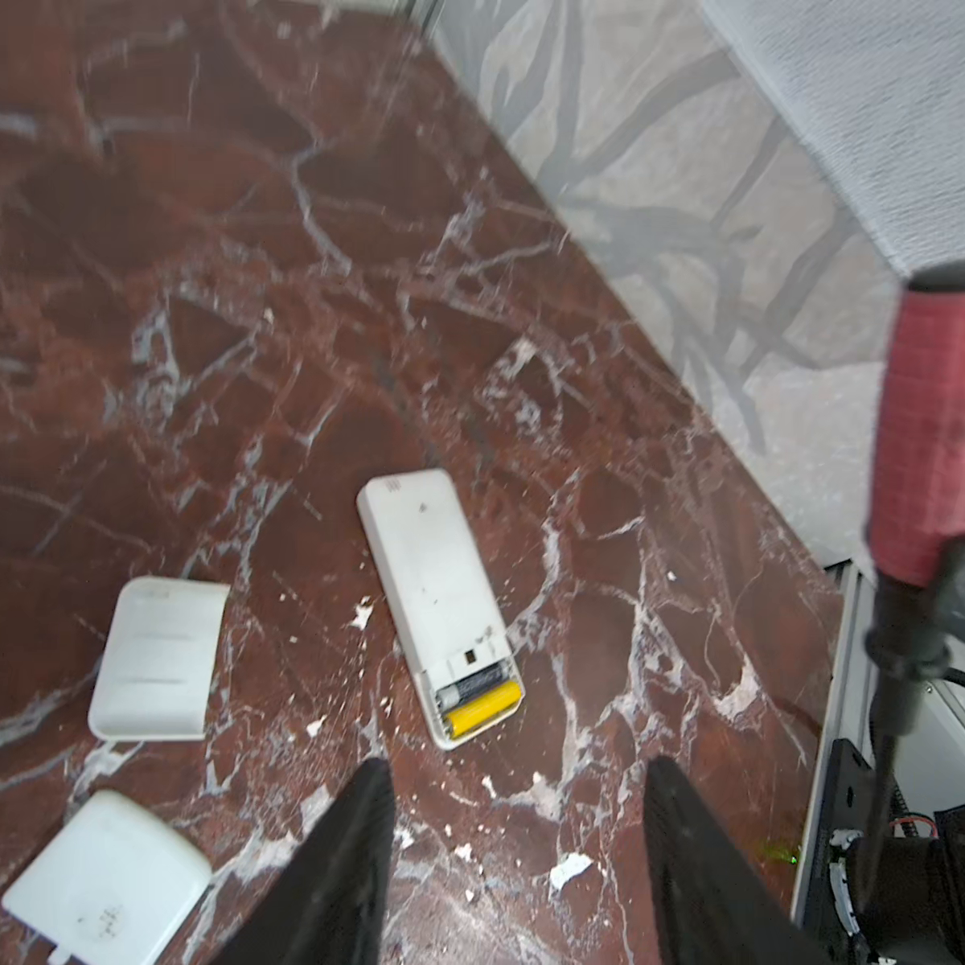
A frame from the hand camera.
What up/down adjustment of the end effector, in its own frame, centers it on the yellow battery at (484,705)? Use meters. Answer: The TCP, moving up or down in the gripper's frame to center on the yellow battery at (484,705), needs to go 0.127 meters down.
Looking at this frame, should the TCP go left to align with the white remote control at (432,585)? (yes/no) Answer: Yes.
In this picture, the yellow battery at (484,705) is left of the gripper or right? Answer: To reach the yellow battery at (484,705), the hand has to go left.
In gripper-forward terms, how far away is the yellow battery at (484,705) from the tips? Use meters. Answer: Along the gripper's pointing direction, the yellow battery at (484,705) lies ahead of the fingertips by 0.133 meters.
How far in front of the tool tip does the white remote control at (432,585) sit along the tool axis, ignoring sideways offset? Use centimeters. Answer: The forward distance from the fingertips along the gripper's axis to the white remote control at (432,585) is 16.2 centimeters.
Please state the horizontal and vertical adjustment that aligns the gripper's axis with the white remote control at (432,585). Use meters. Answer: In the gripper's own frame, pointing the fingers straight at the white remote control at (432,585) calls for a shift of 0.042 meters to the left and 0.080 meters down.
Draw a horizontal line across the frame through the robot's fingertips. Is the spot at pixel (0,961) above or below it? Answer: The spot at pixel (0,961) appears below the robot's fingertips in the frame.
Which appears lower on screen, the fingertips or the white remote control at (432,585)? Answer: In the camera image, the fingertips appear lower than the white remote control at (432,585).
